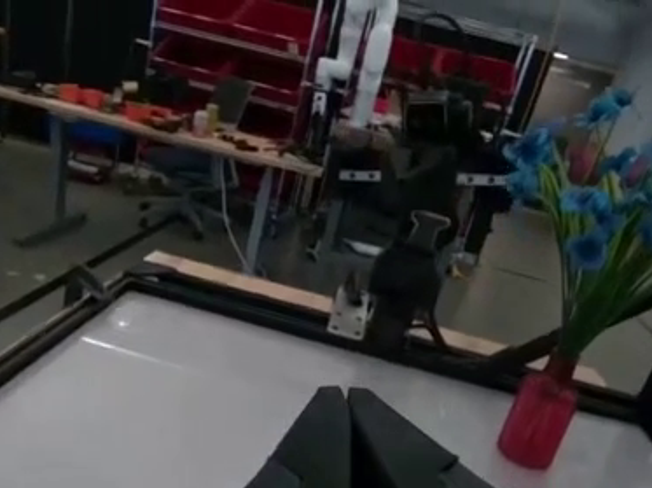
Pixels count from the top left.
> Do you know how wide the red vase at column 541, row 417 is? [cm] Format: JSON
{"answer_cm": 6.1}
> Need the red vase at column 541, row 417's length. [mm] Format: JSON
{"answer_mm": 125}
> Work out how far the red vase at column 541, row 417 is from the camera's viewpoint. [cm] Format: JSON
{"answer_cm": 59.4}
